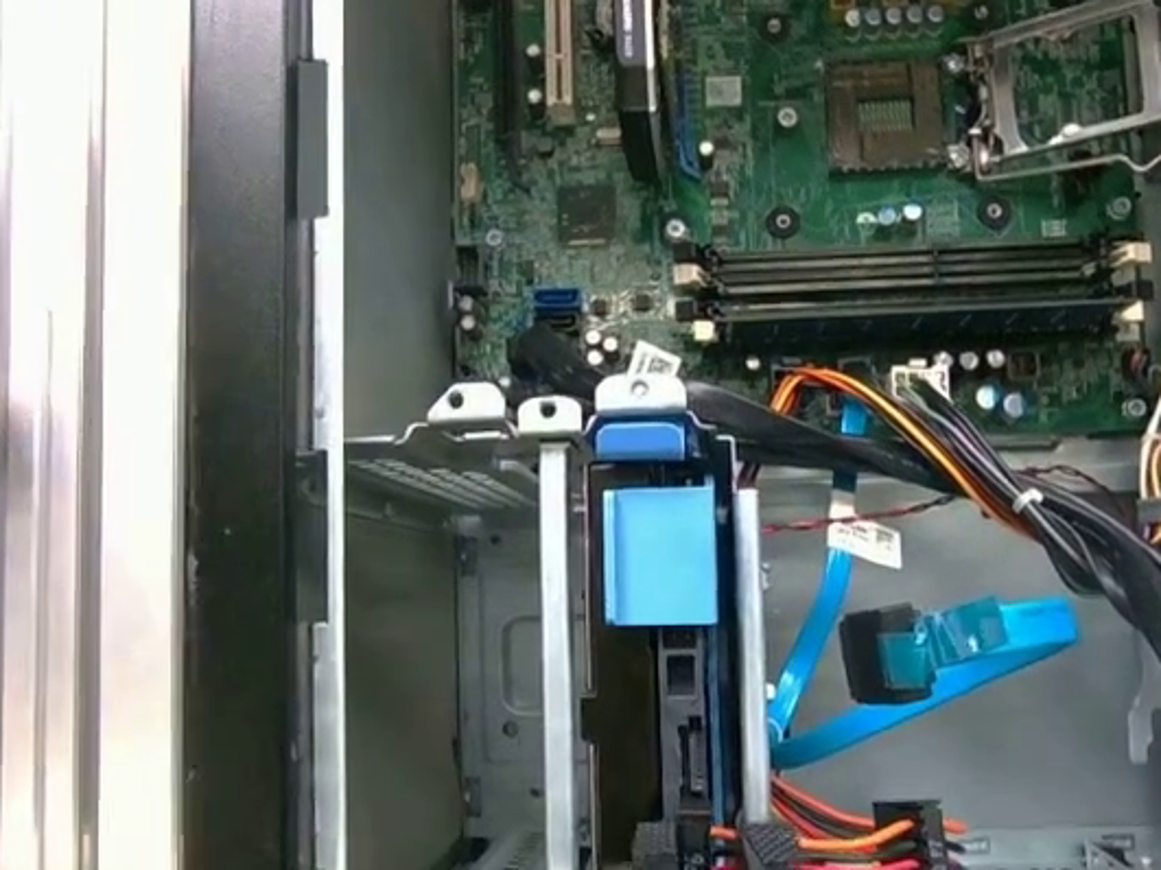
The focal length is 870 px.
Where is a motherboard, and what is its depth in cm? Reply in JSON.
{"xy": [729, 191], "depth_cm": 31.3}
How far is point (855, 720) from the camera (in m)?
0.210
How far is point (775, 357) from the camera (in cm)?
30.7
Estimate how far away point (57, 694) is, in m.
0.336
